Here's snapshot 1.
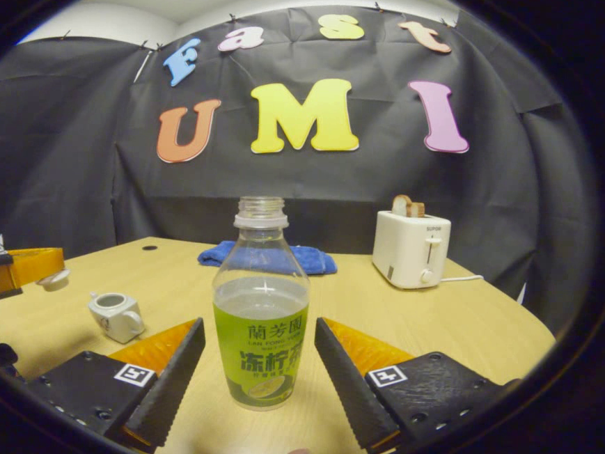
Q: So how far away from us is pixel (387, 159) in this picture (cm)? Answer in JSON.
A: {"value_cm": 61.7}
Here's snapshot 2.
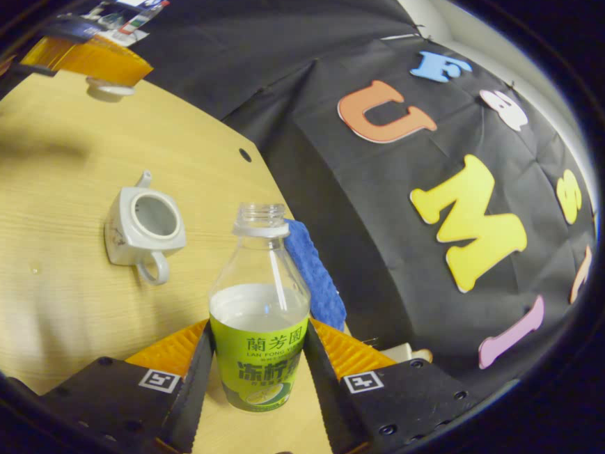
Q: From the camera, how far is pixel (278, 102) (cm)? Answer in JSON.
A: {"value_cm": 87.3}
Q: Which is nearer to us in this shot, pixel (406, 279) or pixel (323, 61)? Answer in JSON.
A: {"value": "pixel (406, 279)"}
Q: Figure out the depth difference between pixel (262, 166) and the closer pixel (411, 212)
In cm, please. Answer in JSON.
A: {"value_cm": 17.5}
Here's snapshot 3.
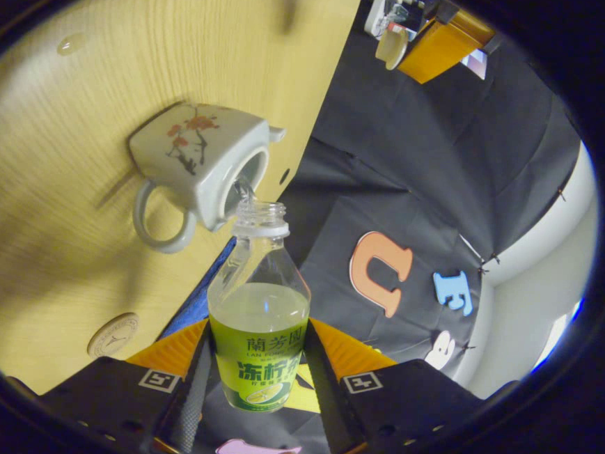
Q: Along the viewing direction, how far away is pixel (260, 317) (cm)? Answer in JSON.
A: {"value_cm": 10.3}
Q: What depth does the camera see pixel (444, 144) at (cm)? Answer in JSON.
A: {"value_cm": 81.1}
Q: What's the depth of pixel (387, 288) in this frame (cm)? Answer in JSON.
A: {"value_cm": 80.5}
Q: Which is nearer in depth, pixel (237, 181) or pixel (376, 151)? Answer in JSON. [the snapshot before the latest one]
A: {"value": "pixel (237, 181)"}
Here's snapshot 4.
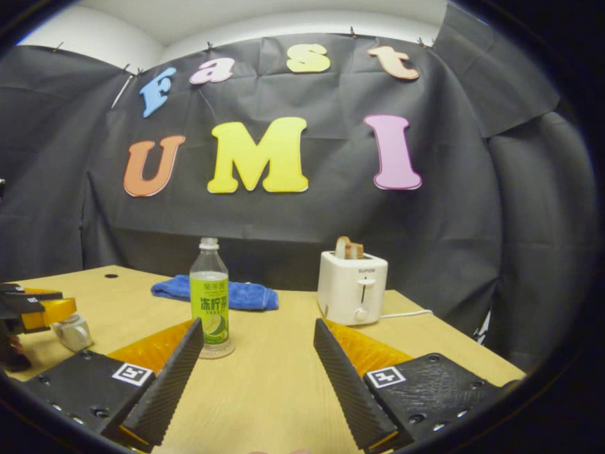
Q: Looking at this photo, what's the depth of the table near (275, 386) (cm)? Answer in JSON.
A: {"value_cm": 23.3}
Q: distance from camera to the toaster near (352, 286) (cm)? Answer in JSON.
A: {"value_cm": 43.2}
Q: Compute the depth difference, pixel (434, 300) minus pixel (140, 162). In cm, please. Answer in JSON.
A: {"value_cm": -17.5}
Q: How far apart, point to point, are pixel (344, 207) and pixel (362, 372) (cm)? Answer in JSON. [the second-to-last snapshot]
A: {"value_cm": 82.5}
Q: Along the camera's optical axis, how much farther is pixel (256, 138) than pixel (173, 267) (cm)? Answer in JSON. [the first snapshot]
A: {"value_cm": 21.3}
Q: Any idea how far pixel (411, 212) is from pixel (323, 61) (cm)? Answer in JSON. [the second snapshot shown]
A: {"value_cm": 94.0}
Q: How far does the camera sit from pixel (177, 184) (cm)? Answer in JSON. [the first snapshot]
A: {"value_cm": 78.3}
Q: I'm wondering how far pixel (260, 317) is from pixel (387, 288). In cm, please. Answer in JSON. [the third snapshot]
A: {"value_cm": 81.9}
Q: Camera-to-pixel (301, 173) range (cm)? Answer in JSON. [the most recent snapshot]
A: {"value_cm": 70.9}
